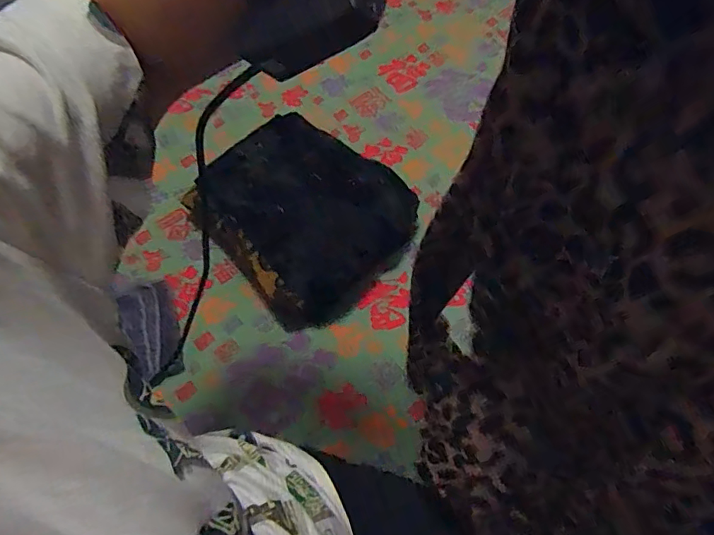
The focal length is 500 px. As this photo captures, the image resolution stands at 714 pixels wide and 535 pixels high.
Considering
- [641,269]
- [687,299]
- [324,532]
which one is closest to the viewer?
[687,299]

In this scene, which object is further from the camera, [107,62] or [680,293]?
[107,62]

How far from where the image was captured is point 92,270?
266 millimetres

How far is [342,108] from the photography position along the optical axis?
97.9cm

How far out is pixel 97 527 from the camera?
0.695ft

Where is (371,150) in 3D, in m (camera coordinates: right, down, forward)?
(0.027, -0.218, 0.926)

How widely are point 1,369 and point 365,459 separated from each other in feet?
1.622

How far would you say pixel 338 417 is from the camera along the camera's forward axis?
0.665 metres

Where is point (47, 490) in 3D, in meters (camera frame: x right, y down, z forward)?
(-0.126, 0.091, 0.201)

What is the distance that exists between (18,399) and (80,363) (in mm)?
36

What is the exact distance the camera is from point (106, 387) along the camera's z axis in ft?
0.864

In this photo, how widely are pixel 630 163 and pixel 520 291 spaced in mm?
137

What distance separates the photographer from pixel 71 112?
0.768ft

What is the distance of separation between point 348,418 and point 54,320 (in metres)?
0.476

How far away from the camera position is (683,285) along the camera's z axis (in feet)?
0.697

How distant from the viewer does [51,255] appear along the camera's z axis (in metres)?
0.242

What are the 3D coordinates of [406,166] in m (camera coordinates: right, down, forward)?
(0.091, -0.187, 0.922)

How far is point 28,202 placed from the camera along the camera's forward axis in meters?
0.225

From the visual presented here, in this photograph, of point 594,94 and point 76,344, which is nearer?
point 594,94

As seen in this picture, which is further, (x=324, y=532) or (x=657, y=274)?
(x=324, y=532)

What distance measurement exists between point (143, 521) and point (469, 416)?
29.0cm

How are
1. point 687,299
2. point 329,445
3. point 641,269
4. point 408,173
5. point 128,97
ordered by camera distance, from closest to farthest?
1. point 687,299
2. point 641,269
3. point 128,97
4. point 329,445
5. point 408,173

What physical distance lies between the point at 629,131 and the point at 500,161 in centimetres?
10.4
